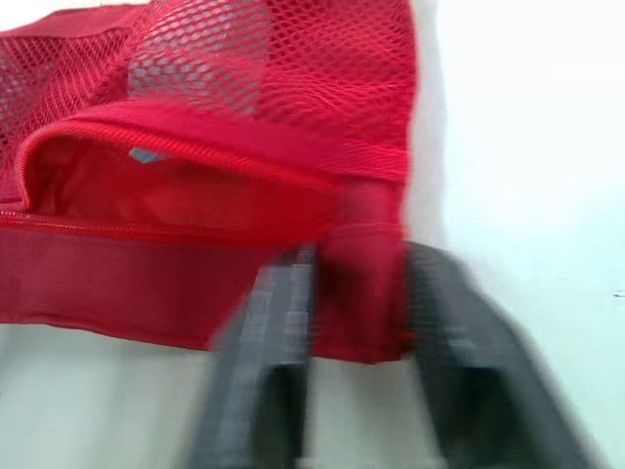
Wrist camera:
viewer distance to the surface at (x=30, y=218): 4.7 inches
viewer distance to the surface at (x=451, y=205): 4.5 inches
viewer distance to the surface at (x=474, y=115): 4.9 inches
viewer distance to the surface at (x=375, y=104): 4.6 inches
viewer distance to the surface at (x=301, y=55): 5.2 inches
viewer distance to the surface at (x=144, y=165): 4.9 inches
